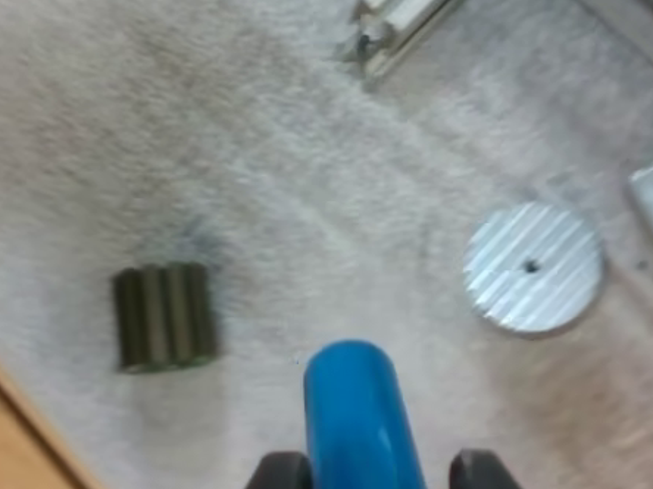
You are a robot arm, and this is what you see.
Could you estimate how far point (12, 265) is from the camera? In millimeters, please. 425 millimeters
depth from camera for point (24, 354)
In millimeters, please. 414 millimeters
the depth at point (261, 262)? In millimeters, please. 393 millimeters
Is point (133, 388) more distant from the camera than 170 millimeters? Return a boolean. true
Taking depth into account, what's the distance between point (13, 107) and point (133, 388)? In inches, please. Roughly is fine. 6 inches
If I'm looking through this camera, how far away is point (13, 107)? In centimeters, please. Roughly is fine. 44 centimeters
